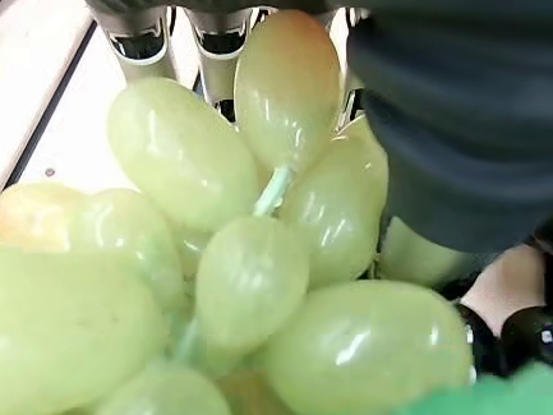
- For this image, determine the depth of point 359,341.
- around 7.1 cm
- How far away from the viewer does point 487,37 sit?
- around 4.8 cm
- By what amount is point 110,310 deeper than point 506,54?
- around 2.3 cm
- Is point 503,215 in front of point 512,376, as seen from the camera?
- yes
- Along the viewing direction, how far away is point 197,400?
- around 7.0 cm
